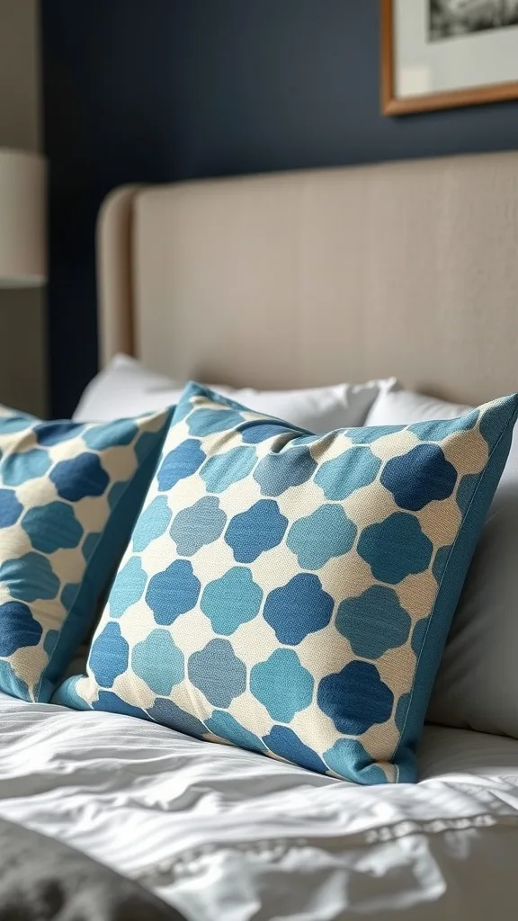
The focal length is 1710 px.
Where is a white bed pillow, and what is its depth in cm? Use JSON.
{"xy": [283, 405], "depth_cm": 312.2}
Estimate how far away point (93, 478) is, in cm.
286.1
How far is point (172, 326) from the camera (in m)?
3.747
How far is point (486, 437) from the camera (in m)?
2.424
